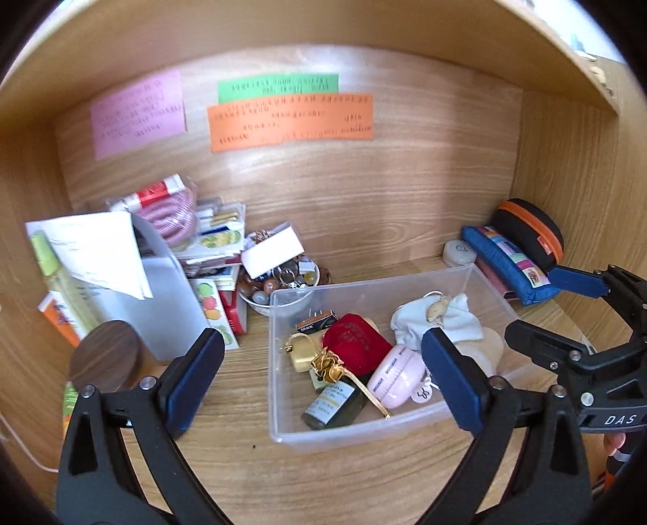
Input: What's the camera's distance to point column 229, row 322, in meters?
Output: roughly 0.274 m
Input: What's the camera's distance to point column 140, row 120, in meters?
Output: roughly 0.211 m
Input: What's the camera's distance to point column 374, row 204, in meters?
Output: roughly 0.358 m
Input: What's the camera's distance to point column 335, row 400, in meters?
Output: roughly 0.190 m
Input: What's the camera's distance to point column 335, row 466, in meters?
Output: roughly 0.169 m
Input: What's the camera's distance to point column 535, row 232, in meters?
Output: roughly 0.292 m
